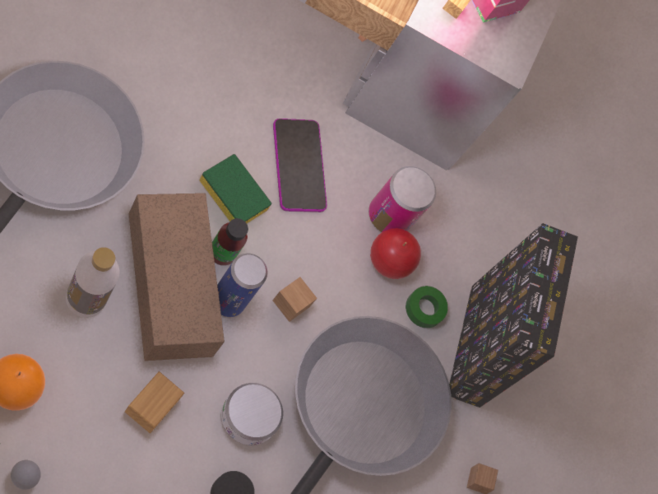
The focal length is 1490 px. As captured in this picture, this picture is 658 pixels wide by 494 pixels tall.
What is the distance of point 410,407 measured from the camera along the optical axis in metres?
2.228

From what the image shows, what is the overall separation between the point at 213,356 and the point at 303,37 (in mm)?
567

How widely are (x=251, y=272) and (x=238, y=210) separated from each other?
176mm

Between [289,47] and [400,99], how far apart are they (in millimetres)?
226

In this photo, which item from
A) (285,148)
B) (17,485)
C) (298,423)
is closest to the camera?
(17,485)

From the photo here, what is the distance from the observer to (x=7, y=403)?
200.9 centimetres

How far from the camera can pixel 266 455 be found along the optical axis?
214.0 centimetres

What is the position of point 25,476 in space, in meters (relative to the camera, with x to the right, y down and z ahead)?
(-0.405, 0.305, 1.991)

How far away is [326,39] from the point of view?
2423 mm

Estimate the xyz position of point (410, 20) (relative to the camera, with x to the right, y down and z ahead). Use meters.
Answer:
(0.117, -0.322, 2.131)

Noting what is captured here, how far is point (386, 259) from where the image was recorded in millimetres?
2244

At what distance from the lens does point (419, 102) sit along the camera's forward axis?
227.3 centimetres

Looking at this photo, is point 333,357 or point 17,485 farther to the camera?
point 333,357

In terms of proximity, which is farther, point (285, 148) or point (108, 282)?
point (285, 148)

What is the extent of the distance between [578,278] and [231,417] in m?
0.641

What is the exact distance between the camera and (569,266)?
208.7 centimetres

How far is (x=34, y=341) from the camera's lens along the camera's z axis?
2101mm
